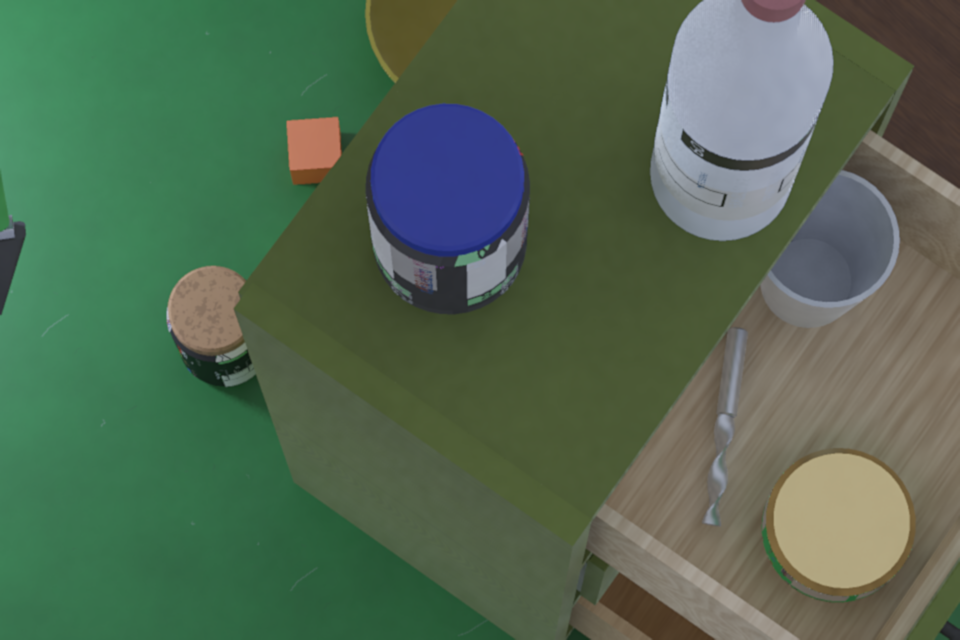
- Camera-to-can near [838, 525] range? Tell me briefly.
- About 1.6 m.
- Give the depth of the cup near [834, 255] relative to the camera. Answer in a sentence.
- It's 1.7 m away.
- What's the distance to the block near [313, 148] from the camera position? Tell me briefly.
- Looks like 2.1 m.
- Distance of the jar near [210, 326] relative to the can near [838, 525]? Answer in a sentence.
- That's roughly 0.5 m.
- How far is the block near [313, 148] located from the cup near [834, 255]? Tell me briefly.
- approx 0.5 m
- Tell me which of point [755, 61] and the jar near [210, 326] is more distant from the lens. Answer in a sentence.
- The more distant is the jar near [210, 326].
